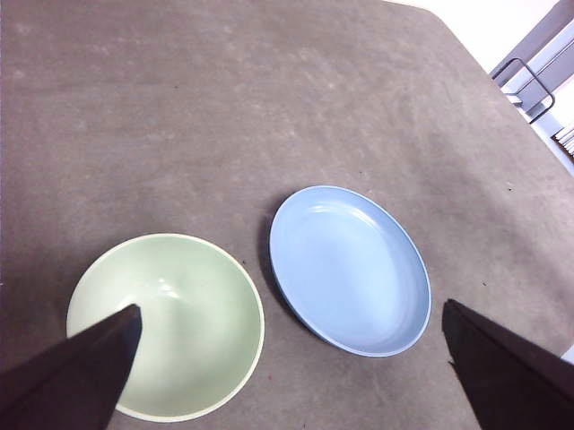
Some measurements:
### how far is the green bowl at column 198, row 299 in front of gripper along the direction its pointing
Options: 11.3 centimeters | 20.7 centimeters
20.7 centimeters

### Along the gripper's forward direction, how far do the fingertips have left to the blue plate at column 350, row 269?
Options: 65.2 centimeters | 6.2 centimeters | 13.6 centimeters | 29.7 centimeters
29.7 centimeters

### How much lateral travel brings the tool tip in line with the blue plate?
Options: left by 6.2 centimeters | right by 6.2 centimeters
right by 6.2 centimeters

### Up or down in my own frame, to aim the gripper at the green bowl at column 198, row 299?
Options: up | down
down

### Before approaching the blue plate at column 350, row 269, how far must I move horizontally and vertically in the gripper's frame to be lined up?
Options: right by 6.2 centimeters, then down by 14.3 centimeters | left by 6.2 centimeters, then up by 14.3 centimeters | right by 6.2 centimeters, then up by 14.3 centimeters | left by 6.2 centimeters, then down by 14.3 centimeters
right by 6.2 centimeters, then down by 14.3 centimeters

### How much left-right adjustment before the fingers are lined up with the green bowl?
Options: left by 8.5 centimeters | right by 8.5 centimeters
left by 8.5 centimeters

